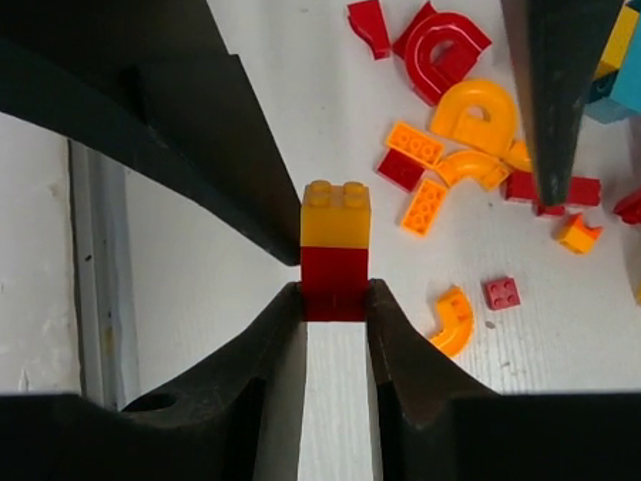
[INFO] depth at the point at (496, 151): 32.2 cm
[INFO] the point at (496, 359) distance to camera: 32.3 cm
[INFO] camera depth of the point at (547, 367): 32.0 cm
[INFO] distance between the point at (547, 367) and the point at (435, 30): 20.5 cm
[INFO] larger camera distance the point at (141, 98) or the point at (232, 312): The point at (232, 312)
